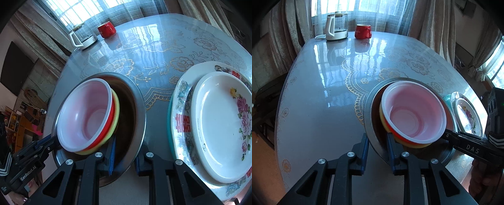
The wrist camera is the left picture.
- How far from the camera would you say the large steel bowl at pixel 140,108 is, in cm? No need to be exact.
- That's 10 cm.
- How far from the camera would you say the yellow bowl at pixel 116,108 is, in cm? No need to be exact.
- That's 11 cm.
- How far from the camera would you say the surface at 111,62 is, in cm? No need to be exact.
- That's 27 cm.
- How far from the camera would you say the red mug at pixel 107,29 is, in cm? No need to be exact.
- That's 38 cm.
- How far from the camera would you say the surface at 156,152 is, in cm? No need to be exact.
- That's 12 cm.
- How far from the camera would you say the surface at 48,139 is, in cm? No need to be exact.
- That's 14 cm.
